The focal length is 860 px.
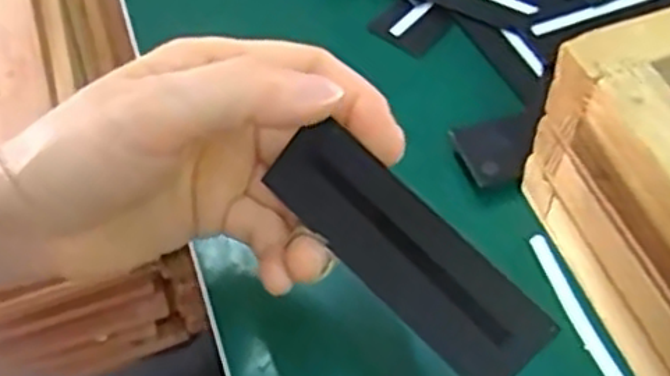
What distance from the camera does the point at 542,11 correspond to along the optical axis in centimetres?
40.1

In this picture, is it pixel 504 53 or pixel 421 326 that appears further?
pixel 504 53

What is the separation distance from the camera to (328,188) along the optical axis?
253 mm

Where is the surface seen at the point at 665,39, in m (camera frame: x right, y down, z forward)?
(0.104, -0.047, 0.274)

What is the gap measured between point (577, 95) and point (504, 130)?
7.9 centimetres

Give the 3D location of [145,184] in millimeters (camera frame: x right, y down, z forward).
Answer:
(-53, -1, 240)

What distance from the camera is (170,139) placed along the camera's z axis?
23.2 centimetres

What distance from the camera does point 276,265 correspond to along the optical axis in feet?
0.84

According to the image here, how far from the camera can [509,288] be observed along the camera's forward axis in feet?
0.78

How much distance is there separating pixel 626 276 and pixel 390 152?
9.7cm

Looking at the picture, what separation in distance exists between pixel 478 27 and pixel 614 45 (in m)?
0.13

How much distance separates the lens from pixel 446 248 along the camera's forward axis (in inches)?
9.52

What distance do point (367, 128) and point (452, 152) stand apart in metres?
0.11

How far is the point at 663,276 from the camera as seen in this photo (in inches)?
10.40

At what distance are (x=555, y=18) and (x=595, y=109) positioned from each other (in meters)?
0.14

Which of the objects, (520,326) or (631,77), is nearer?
(520,326)

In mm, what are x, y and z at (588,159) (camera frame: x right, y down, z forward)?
(84, -10, 288)

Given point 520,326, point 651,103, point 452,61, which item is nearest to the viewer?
point 520,326

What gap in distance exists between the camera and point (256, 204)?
11.19 inches

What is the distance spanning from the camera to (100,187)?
0.768 feet

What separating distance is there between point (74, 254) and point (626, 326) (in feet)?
0.60

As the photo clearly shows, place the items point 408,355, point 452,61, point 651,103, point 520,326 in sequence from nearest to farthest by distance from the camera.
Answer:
point 520,326 → point 651,103 → point 408,355 → point 452,61
